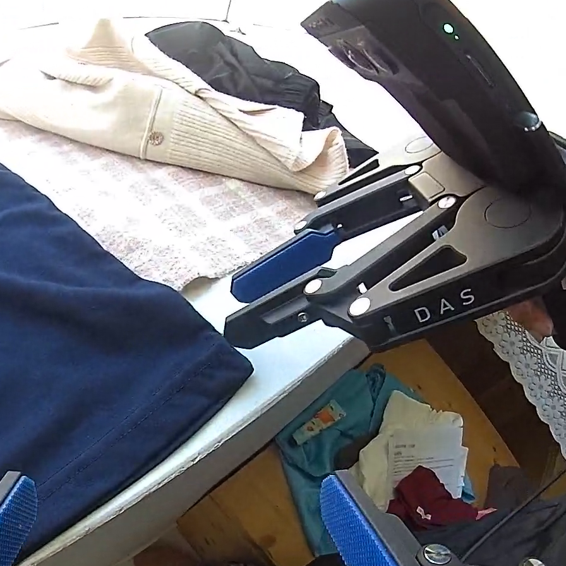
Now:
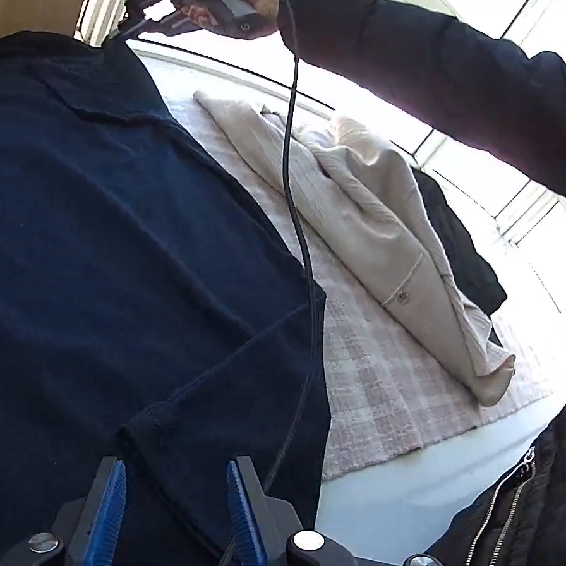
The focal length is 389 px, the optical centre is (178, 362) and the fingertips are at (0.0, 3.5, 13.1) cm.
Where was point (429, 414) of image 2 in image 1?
[232, 237]
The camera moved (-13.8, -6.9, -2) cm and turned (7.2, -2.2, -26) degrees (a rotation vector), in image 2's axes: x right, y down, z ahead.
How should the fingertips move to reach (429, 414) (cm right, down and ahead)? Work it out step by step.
Match in image 1: (232, 237)
Lens distortion: too large to triangulate
Depth by eye ≈ 27.3 cm
Right of the camera ≈ 20.9 cm
Down from the camera ≈ 4.4 cm
From the fingertips = (right, down, depth) - fingertips = (20.9, 4.4, 27.3) - (0.0, 3.5, 13.1) = (20.9, 0.9, 14.2) cm
Would the fingertips close on that exact spot? no
